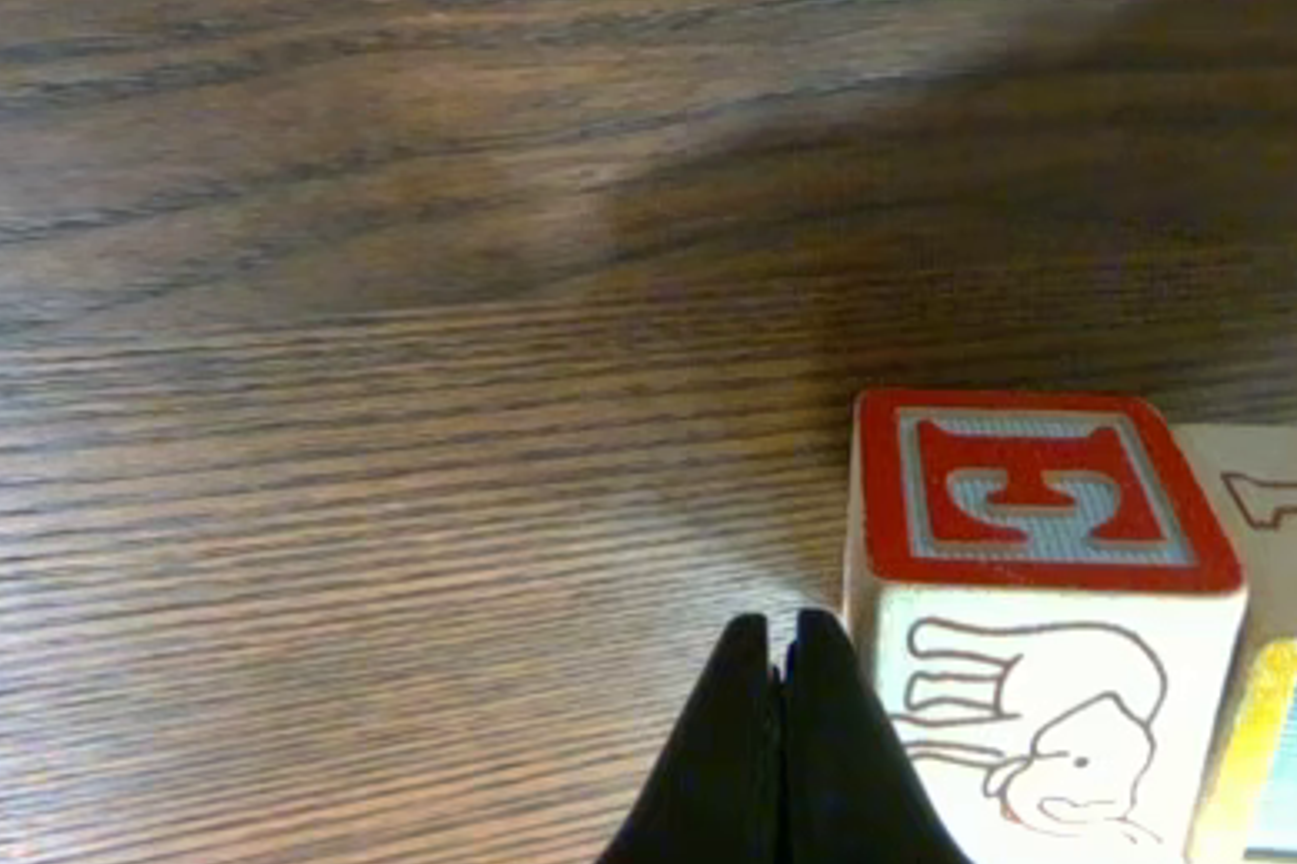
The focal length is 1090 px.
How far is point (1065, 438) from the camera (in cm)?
10.0
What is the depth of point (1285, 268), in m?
0.12
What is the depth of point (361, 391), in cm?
9.3
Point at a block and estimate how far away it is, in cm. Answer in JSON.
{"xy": [1041, 568], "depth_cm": 8.5}
